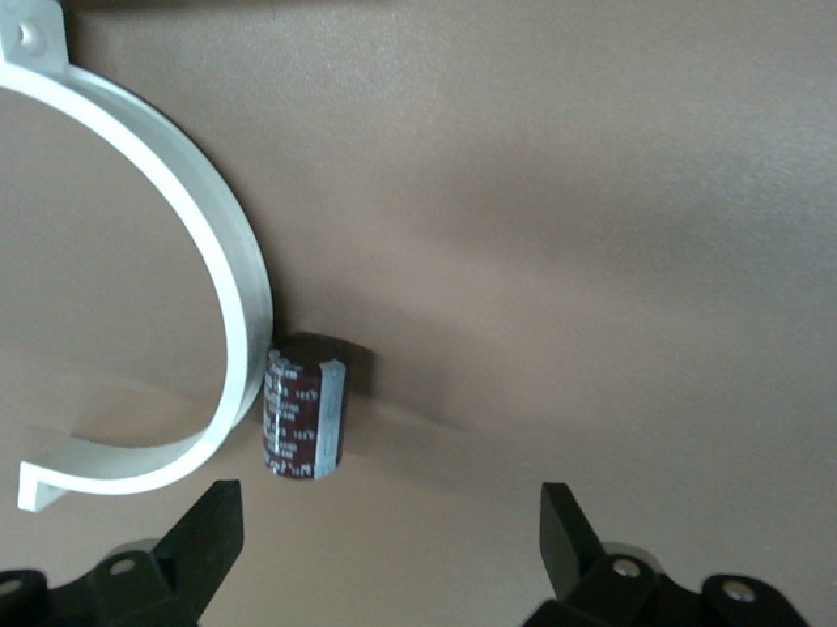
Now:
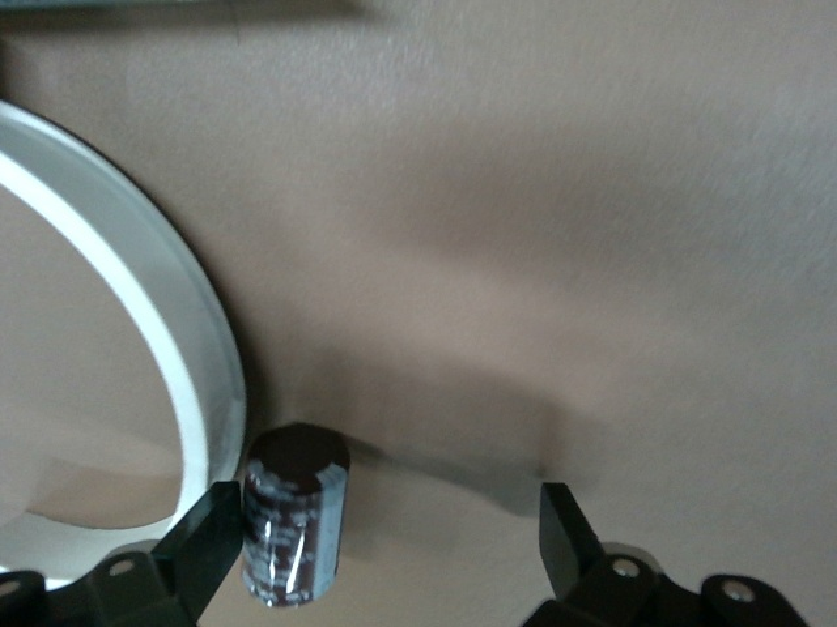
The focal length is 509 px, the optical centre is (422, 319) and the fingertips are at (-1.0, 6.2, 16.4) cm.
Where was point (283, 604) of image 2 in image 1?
[289, 474]
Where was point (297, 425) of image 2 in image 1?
[311, 335]
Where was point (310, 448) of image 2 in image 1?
[319, 347]
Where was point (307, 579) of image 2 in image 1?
[309, 455]
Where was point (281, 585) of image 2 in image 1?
[287, 457]
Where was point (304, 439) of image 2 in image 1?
[315, 342]
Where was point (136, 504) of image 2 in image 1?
[174, 423]
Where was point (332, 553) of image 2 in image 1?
[333, 440]
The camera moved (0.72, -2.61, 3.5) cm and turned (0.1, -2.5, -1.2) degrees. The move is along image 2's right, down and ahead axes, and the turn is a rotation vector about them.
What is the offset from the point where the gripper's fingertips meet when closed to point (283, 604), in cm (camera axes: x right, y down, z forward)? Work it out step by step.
Match in image 1: (289, 474)
Lens distortion: small
Corrected for the turn = (289, 474) rotated by (-0.1, 2.5, 1.2) degrees = (309, 471)
Disparity in y = 471 − 604 = -133 px
Pixels from centre = 471 − 319 = 152 px
Depth = (focal length × move down − pixels from centre × move ahead) ÷ disparity = (509 × (-2.61) − 152 × 3.5) ÷ (-133) = (-1328.49 − 532) ÷ (-133) = -1860.49 ÷ (-133) = 14.0 cm
Right of the camera = (x − centre x) × depth ÷ focal length = (283 − 422) × 14.0 ÷ 509 = -3.8 cm
Down from the camera = (y − centre y) × depth ÷ focal length = (604 − 319) × 14.0 ÷ 509 = 7.8 cm
Offset = (right, down, depth) − fingertips = (-3.8, 7.8, 14.0) − (-1.0, 6.2, 16.4) = (-2.8, 1.6, -2.4) cm
Between the fingers? maybe
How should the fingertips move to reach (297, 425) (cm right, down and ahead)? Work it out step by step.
Match in image 1: (311, 335)
Lens distortion: small
Corrected for the turn = (311, 335) rotated by (-0.1, 2.5, 1.2) degrees = (334, 334)
Disparity in y = 334 − 425 = -91 px
Pixels from centre = 334 − 319 = 15 px
Depth = (focal length × move down − pixels from centre × move ahead) ÷ disparity = (509 × (-2.61) − 15 × 3.5) ÷ (-91) = (-1328.49 − 52.5) ÷ (-91) = -1380.99 ÷ (-91) = 15.2 cm
Right of the camera = (x − centre x) × depth ÷ focal length = (297 − 422) × 15.2 ÷ 509 = -3.7 cm
Down from the camera = (y − centre y) × depth ÷ focal length = (425 − 319) × 15.2 ÷ 509 = 3.2 cm
Offset = (right, down, depth) − fingertips = (-3.7, 3.2, 15.2) − (-1.0, 6.2, 16.4) = (-2.7, -3.0, -1.2) cm
Between the fingers? no
